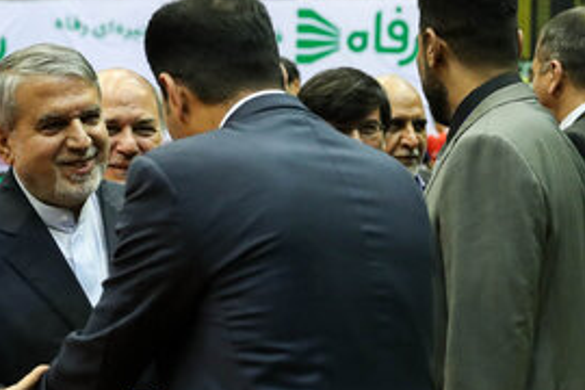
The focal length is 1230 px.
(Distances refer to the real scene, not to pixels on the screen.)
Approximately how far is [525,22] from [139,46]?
16.5ft

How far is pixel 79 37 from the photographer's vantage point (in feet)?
54.0

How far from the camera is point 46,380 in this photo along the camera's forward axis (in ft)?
6.14

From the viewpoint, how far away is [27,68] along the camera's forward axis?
244cm

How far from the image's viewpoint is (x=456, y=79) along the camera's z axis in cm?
250

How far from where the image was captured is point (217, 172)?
1.69m

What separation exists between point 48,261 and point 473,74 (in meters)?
0.92

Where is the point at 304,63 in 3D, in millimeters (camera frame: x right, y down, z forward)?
(151, -1667, 15699)

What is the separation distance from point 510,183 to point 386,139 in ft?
4.77

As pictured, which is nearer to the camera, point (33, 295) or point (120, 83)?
point (33, 295)

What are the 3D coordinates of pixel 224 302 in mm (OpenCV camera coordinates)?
(-93, 146, 1679)

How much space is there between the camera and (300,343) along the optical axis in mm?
1658

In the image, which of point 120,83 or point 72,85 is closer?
point 72,85

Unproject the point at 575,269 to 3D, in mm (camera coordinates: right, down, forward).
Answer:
(544, 144, 2383)

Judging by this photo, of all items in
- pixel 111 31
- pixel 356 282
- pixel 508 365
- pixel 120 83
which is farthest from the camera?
pixel 111 31

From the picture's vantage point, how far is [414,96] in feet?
12.8

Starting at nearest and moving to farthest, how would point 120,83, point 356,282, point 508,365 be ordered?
1. point 356,282
2. point 508,365
3. point 120,83

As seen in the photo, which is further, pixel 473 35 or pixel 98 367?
pixel 473 35

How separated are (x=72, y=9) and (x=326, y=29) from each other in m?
3.51

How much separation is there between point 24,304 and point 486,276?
2.84ft

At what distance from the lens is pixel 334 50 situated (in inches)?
611

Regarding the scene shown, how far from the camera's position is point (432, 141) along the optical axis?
11.2 metres

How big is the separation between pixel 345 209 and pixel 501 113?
752 millimetres
